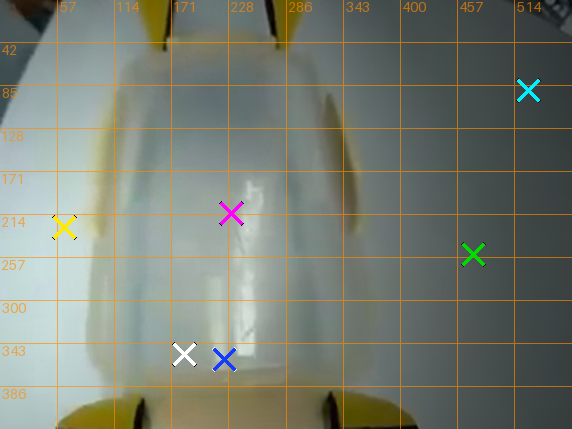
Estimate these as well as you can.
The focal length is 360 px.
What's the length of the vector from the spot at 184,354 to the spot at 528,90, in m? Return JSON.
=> {"result_m": 0.518}
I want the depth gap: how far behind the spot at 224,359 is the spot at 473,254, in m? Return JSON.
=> {"result_m": 0.099}
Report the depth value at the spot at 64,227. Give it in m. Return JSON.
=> {"result_m": 0.212}
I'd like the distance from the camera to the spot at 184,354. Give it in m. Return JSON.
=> {"result_m": 0.162}
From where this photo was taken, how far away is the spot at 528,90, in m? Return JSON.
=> {"result_m": 0.404}
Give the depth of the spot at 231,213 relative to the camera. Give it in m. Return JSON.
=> {"result_m": 0.199}
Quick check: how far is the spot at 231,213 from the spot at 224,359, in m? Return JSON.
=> {"result_m": 0.079}
